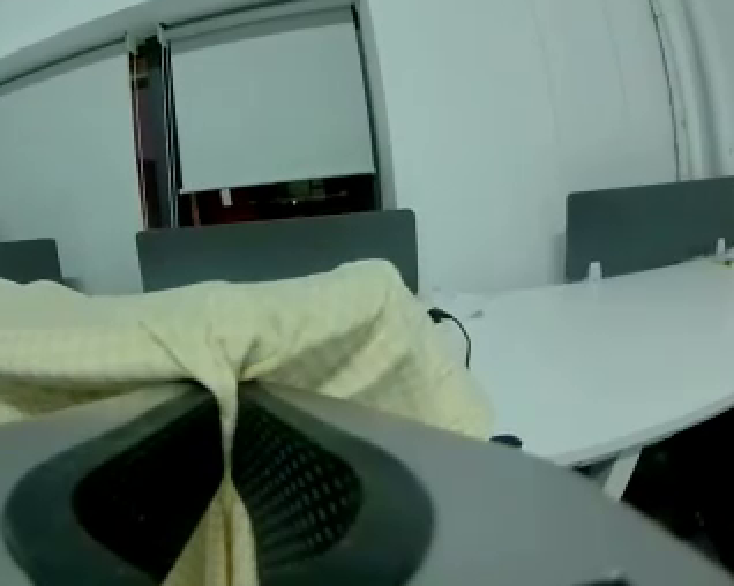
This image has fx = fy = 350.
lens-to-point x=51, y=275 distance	0.867 metres
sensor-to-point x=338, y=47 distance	0.986 metres
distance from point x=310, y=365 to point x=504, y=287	1.077 metres
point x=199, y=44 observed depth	0.908 metres
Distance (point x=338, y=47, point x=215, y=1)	0.445 metres
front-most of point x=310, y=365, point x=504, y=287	Point x=310, y=365
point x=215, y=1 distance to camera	0.799 metres
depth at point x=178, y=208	1.066 metres
